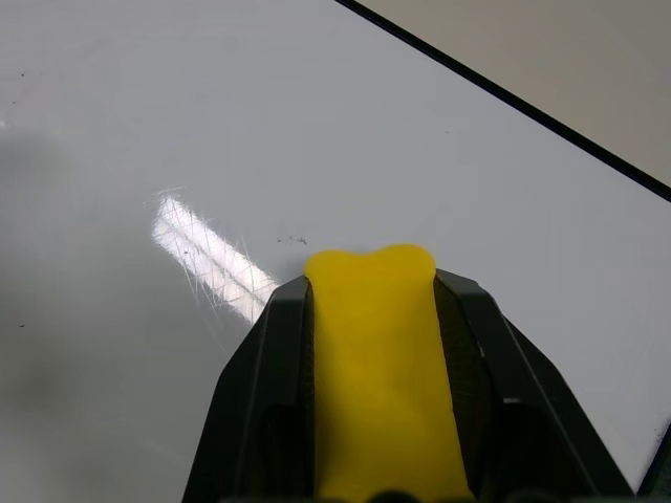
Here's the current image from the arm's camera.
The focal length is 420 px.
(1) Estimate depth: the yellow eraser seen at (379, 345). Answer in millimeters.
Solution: 87 millimeters
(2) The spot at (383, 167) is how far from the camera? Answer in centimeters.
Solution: 13.8 centimeters
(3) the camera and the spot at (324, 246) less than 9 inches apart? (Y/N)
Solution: Y
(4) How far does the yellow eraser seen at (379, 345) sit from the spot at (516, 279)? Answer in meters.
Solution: 0.060 meters
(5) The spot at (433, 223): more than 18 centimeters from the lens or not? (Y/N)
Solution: N
